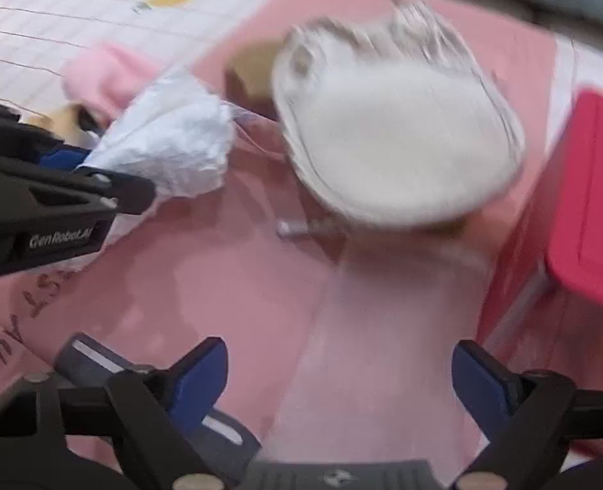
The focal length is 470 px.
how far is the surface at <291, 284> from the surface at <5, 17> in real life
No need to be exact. Roughly 52 cm.
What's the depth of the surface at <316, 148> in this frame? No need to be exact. I'd estimate 23 cm.
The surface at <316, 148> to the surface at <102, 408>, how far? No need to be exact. About 17 cm.
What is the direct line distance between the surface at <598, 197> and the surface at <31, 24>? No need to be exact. I'd say 57 cm.
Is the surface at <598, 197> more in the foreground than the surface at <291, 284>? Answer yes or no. yes
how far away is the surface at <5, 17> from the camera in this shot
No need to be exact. It's about 47 cm away.
